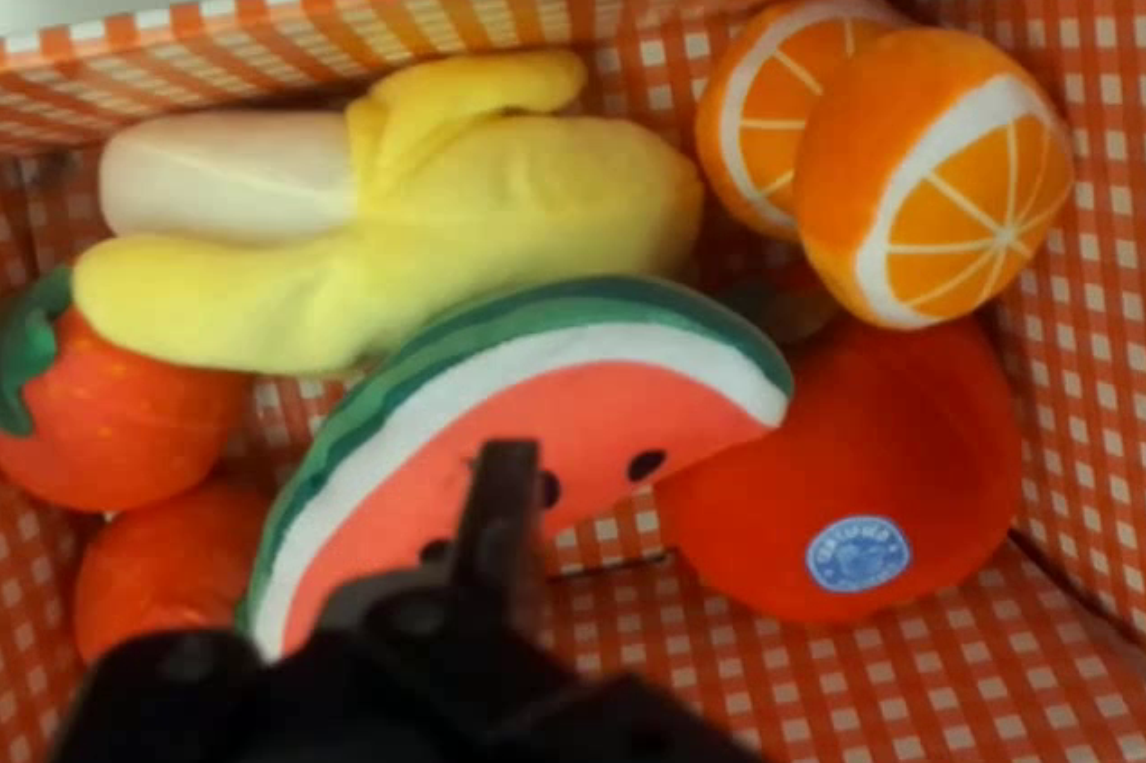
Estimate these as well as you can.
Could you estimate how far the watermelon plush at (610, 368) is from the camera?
roughly 23.7 cm

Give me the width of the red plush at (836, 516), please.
roughly 7.8 cm

